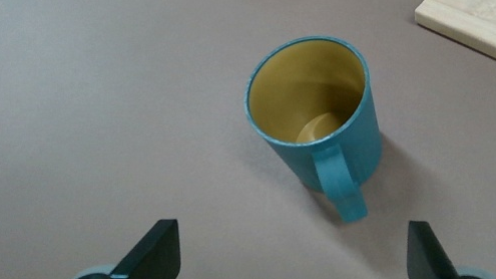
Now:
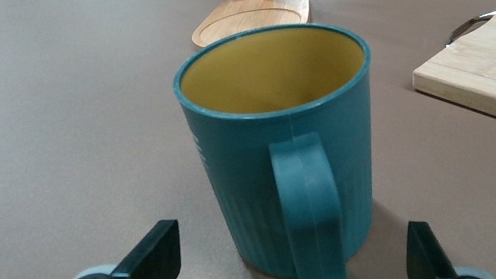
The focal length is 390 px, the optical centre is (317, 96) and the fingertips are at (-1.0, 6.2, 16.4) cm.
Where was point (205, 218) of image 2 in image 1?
[268, 153]
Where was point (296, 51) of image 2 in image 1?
[316, 62]
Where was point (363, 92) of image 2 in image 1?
[366, 110]
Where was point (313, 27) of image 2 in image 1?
[325, 40]
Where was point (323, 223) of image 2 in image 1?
[348, 196]
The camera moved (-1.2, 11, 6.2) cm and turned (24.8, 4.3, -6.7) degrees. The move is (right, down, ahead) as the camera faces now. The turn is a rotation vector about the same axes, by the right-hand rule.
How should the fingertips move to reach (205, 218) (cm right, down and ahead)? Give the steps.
Same point in image 1: (268, 153)
Lens distortion: small
Without the rotation = (268, 153) rotated by (-24.8, -4.3, 6.7) degrees = (207, 342)
Disparity in y = 342 - 218 = 124 px
Pixels from centre = 342 - 96 = 246 px
Depth = (focal length * move down - pixels from centre * move ahead) / disparity = (390 * 11 - 246 * 6.2) / 124 = (4290 - 1525.2) / 124 = 2764.8 / 124 = 22.3 cm
Right of the camera = (x - centre x) * depth / focal length = (205 - 317) * 22.3 / 390 = -6.4 cm
Down from the camera = (y - centre y) * depth / focal length = (218 - 96) * 22.3 / 390 = 7.0 cm
From the fingertips = (right, down, depth) - fingertips = (-6.4, 7.0, 22.3) - (-1.0, 6.2, 16.4) = (-5.4, 0.8, 5.9) cm
Is that point where the fingertips would close? no
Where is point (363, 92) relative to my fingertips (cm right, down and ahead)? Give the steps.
Same point in image 1: (366, 110)
Lens distortion: small
Without the rotation = (366, 110) rotated by (-24.8, -4.3, 6.7) degrees = (327, 297)
Disparity in y = 297 - 92 = 205 px
Pixels from centre = 297 - 96 = 201 px
Depth = (focal length * move down - pixels from centre * move ahead) / disparity = (390 * 11 - 201 * 6.2) / 205 = (4290 - 1246.2) / 205 = 3043.8 / 205 = 14.8 cm
Right of the camera = (x - centre x) * depth / focal length = (363 - 317) * 14.8 / 390 = 1.7 cm
Down from the camera = (y - centre y) * depth / focal length = (92 - 96) * 14.8 / 390 = -0.2 cm
From the fingertips = (right, down, depth) - fingertips = (1.7, -0.2, 14.8) - (-1.0, 6.2, 16.4) = (2.7, -6.4, -1.6) cm
Is that point where the fingertips would close? no
